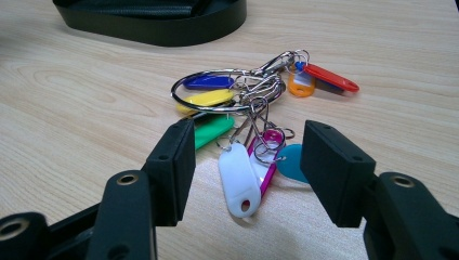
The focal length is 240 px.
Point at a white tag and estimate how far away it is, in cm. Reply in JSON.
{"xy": [241, 186], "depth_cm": 13.2}
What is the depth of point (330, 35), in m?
0.26
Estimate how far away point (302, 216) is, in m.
0.13
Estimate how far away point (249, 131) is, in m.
0.15
